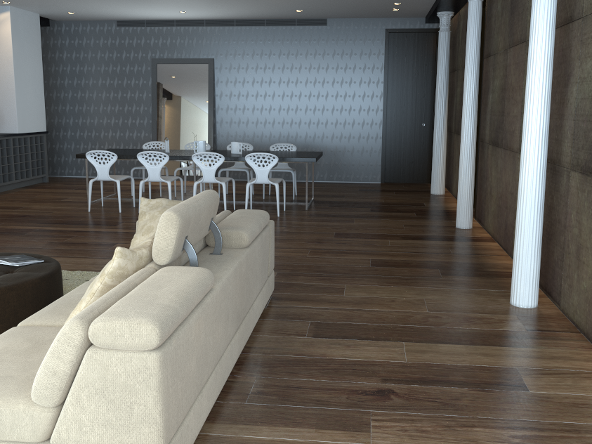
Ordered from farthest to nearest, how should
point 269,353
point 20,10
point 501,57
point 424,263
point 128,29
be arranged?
point 128,29
point 20,10
point 501,57
point 424,263
point 269,353

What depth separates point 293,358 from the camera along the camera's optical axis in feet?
11.7

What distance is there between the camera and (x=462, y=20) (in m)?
9.48

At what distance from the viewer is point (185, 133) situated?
11.8 meters

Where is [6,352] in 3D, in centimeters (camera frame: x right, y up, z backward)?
(-121, -55, -263)

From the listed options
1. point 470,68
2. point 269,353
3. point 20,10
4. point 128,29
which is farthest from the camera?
point 128,29

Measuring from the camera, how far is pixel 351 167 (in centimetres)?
1171

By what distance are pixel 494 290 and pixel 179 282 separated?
10.2ft

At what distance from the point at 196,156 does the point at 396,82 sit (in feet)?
15.1

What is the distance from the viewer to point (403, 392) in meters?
3.15

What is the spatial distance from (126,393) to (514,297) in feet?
10.5

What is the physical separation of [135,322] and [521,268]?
3.16 m

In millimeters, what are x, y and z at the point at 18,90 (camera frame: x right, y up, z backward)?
(-4643, 2205, -10409)

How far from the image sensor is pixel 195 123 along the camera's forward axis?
1178 centimetres

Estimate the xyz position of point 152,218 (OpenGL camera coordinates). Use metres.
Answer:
(-1.02, 0.02, -4.41)

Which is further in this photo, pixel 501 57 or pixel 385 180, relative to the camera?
pixel 385 180

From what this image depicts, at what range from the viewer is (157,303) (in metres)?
2.30

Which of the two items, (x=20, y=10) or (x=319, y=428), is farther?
(x=20, y=10)

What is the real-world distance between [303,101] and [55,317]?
29.7 ft

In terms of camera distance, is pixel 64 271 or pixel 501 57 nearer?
pixel 64 271

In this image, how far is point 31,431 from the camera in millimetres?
2236

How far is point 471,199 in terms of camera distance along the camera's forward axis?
731 cm

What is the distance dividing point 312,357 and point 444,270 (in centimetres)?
229
